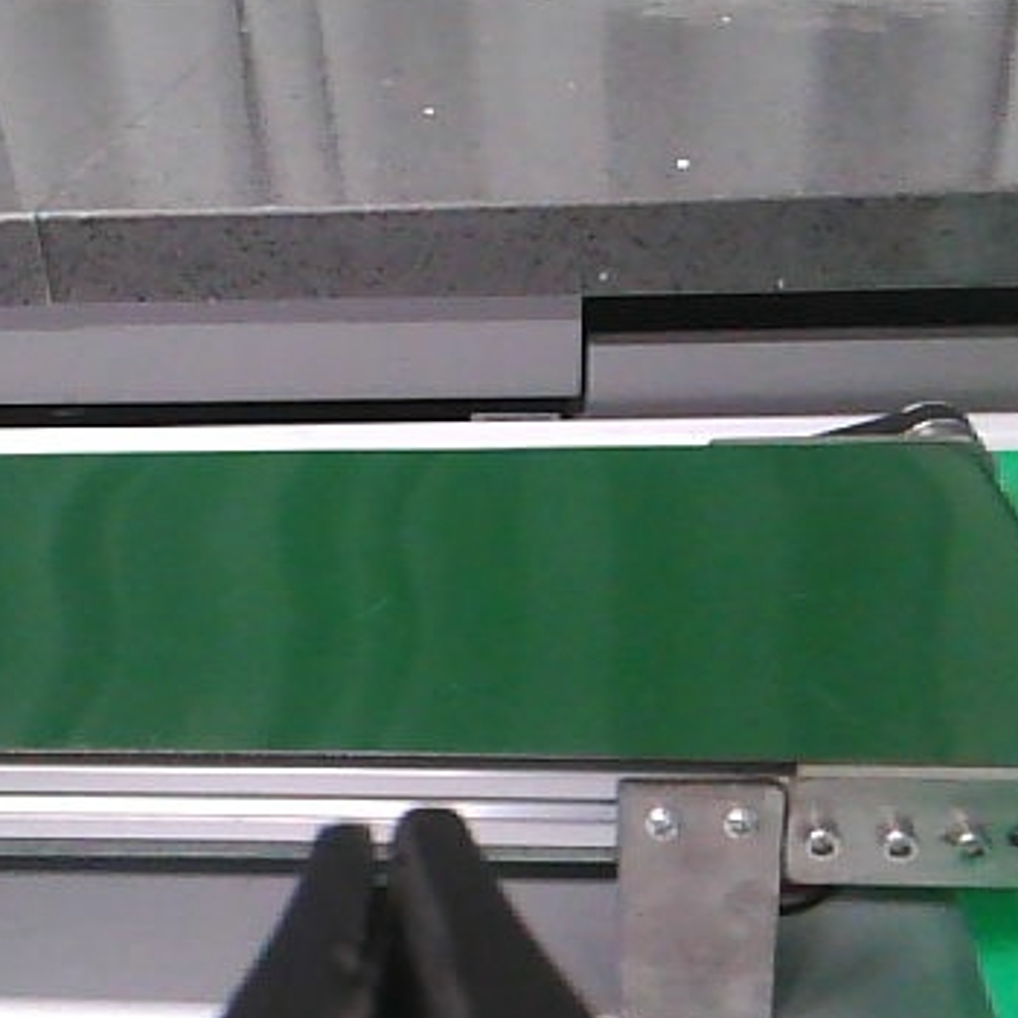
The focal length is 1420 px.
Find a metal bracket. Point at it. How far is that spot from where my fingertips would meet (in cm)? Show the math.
Where the fingertips would meet: pixel (406, 923), depth ≈ 11.7 cm
Metal bracket: pixel (699, 842), depth ≈ 29.2 cm
Ahead = object depth - fingertip depth = 29.2 - 11.7 = 17.5 cm
Right of the fingertips ≈ 6.1 cm
Down from the fingertips ≈ 3.1 cm
Total distance = sqrt(ahead^2 + right^2 + down^2) = sqrt(17.5^2 + 6.1^2 + 3.1^2) = 18.8 cm
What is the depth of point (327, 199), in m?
0.569
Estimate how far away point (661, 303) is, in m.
0.575
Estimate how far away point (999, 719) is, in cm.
29.5
